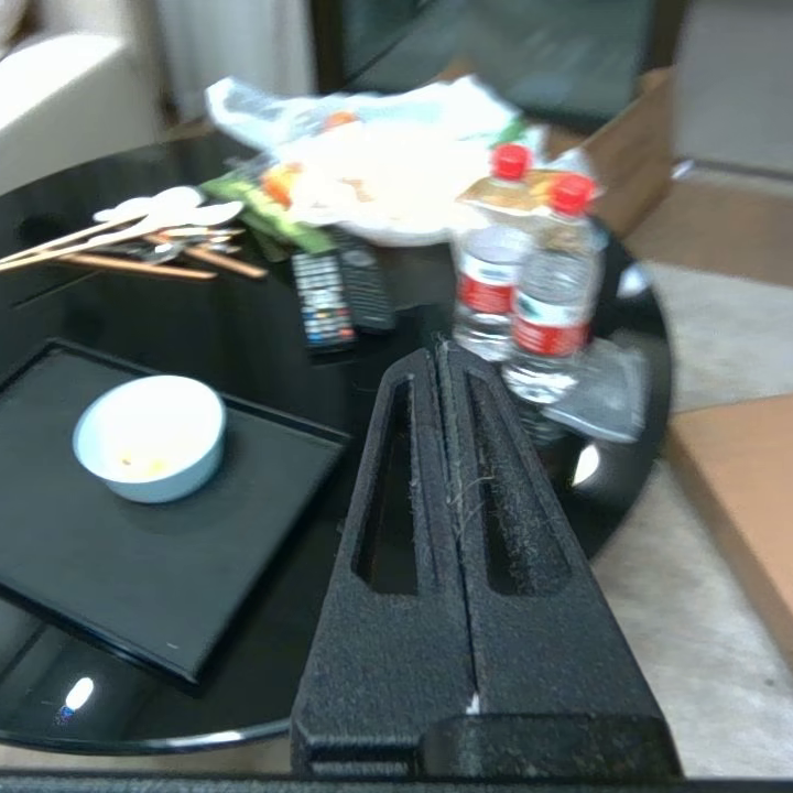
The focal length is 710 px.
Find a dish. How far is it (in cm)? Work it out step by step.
Pixel: (151, 437)
Endpoints: (75, 429), (224, 447)
Apparent size = √((224 − 75)² + (447 − 429)²) = 150 px
Physical size ≈ 13.3 cm
Distance from the camera = focal length × physical size / apparent size = 710 × 13.3 / 150 = 63.0 cm
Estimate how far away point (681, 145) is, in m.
2.037
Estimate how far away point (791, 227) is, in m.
1.734
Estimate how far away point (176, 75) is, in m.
2.088
